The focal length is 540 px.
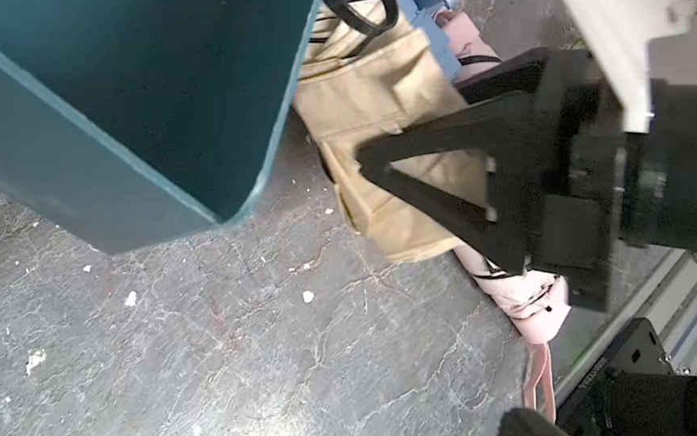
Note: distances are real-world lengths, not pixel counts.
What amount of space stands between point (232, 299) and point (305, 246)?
0.204 ft

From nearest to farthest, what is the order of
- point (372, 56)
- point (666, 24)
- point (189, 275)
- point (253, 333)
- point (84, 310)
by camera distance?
point (666, 24) < point (372, 56) < point (84, 310) < point (189, 275) < point (253, 333)

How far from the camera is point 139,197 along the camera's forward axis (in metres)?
0.086

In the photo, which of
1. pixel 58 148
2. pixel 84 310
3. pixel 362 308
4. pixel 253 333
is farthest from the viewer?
pixel 362 308

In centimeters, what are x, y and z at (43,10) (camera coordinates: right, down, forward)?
(-8.0, -5.1, 12.5)

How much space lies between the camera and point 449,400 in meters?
0.405

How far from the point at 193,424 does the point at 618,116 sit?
23.1 cm

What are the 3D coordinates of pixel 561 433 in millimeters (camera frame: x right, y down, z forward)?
(32, 31, 98)

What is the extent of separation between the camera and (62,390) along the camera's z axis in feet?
0.798

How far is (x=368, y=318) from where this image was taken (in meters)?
0.372

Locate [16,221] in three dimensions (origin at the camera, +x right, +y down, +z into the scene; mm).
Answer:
(-162, 3, 238)

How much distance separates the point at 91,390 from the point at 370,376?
0.578 feet

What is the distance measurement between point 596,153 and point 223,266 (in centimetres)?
19.7

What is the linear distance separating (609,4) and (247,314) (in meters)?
0.223

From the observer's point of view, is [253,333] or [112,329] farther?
[253,333]

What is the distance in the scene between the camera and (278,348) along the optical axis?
12.76 inches

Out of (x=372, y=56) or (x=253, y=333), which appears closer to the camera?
(x=372, y=56)

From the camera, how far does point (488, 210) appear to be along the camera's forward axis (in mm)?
233

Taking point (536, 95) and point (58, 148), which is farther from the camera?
point (536, 95)

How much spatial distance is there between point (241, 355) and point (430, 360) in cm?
14.7

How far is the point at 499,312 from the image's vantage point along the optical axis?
456mm

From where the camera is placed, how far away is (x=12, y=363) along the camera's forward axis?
230mm

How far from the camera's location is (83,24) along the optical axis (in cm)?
13.1
